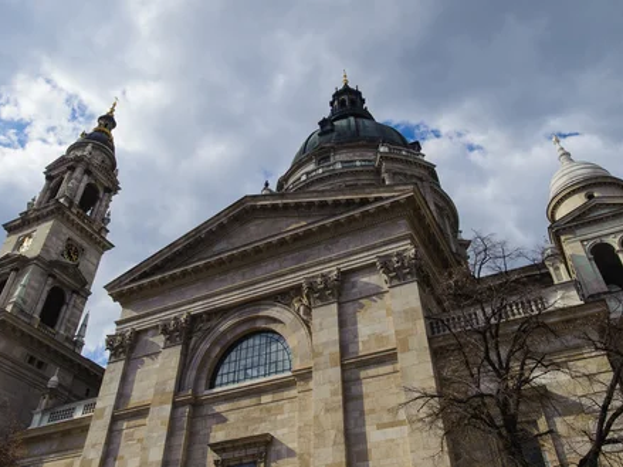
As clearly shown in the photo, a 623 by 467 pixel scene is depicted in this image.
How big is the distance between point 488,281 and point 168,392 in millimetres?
13332

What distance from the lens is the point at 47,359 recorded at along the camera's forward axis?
3242 centimetres

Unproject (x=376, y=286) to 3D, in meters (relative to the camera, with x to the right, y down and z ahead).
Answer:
(2.42, 1.96, 20.12)

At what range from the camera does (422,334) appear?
700 inches

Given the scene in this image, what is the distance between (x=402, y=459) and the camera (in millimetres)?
15740

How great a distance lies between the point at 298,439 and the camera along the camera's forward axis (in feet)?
58.5

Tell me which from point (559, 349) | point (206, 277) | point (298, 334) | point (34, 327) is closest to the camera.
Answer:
point (559, 349)

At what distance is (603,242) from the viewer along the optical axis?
25.4 metres

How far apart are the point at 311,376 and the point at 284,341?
2631mm

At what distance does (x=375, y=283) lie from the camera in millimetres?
20225

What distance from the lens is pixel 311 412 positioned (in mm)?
18203

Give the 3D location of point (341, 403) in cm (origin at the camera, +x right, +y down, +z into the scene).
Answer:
(96, 553, 1748)

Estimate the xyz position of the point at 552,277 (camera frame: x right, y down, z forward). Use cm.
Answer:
(1200, 219, 2724)

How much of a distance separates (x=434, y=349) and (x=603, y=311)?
5.15 metres

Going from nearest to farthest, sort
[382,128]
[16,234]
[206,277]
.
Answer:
[206,277] → [16,234] → [382,128]

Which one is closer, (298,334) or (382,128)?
(298,334)

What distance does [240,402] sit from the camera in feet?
65.9

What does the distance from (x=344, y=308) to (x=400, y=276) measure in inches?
97.6

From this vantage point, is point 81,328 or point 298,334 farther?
point 81,328

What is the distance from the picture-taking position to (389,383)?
57.6 ft

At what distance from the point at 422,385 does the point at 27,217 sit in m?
33.0

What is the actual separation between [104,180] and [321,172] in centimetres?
1831

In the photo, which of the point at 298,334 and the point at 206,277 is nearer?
the point at 298,334
